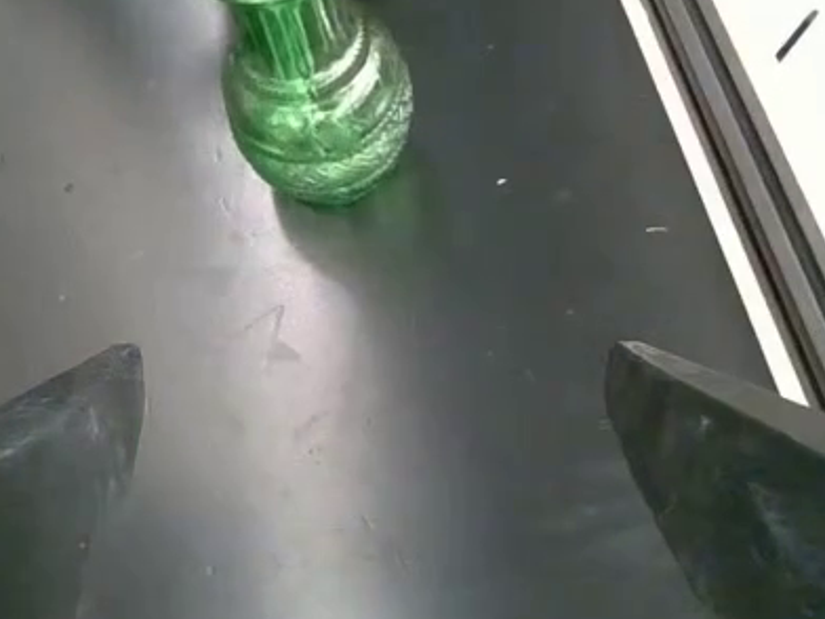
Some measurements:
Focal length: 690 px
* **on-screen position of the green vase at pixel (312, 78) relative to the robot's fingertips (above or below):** Above
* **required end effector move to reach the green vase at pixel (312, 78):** Left: 1.5 centimeters; up: 3.0 centimeters; forward: 15.0 centimeters
